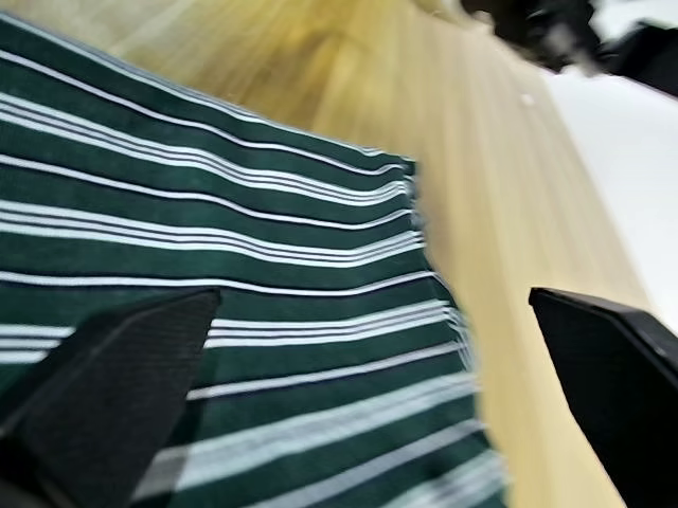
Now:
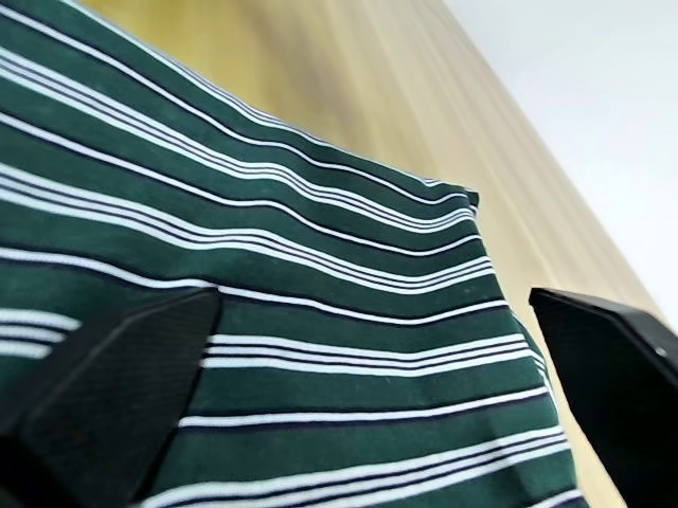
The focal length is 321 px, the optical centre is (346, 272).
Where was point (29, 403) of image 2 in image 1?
on the gripper
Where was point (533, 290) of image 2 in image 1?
on the gripper
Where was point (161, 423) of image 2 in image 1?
on the gripper
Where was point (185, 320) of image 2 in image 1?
on the gripper
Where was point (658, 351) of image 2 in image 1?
on the gripper
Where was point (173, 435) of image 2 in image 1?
on the gripper
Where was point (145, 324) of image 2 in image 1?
on the gripper
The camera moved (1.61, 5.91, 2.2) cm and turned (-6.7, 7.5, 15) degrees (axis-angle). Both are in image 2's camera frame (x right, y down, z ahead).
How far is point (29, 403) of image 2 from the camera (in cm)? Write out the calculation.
Match in image 1: it moves with the camera, so can't triangulate
Depth ~ 4.2 cm
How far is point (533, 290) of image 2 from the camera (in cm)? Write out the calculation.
Match in image 1: it moves with the camera, so can't triangulate
Depth ~ 9.1 cm
